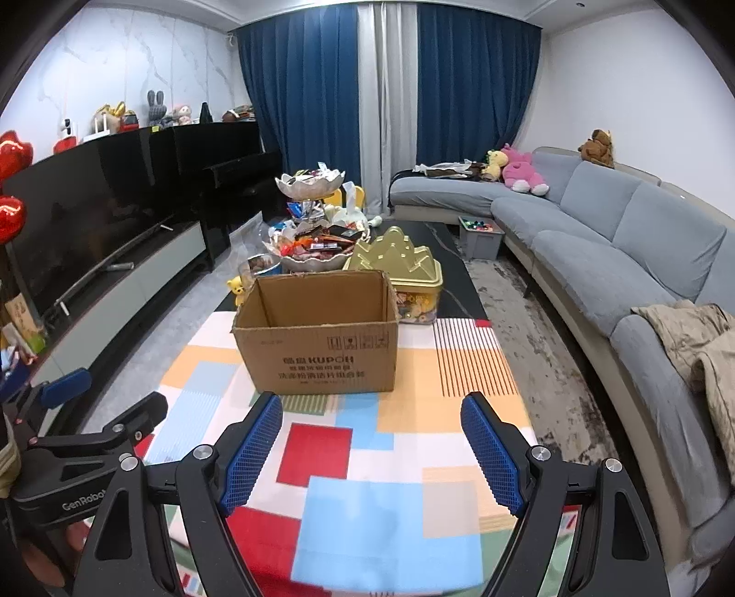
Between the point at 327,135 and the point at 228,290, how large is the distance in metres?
1.756

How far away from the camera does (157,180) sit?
1.369 m

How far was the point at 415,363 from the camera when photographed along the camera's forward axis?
0.515 m

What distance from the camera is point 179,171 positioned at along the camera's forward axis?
1395 mm

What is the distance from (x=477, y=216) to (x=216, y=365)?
195.0 centimetres

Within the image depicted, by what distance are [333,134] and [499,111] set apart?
163.5 cm

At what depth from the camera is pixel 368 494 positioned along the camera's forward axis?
0.316 meters

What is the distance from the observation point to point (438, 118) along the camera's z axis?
85.07 inches

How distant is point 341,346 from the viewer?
0.386 meters

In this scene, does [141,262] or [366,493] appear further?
[141,262]

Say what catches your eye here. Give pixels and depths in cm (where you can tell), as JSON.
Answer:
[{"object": "gold ridged tin", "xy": [398, 267], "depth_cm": 54.9}, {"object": "grey sofa", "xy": [620, 239]}]

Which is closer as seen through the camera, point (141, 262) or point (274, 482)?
point (274, 482)

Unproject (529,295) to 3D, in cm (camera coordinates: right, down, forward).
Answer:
(89.5, -11.7, 142.9)

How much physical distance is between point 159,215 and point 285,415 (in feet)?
6.201

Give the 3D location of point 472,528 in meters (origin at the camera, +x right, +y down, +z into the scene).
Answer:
(0.127, 0.266, 0.264)

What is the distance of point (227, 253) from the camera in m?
2.073

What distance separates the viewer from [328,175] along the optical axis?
743mm

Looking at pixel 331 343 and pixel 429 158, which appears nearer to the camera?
pixel 331 343
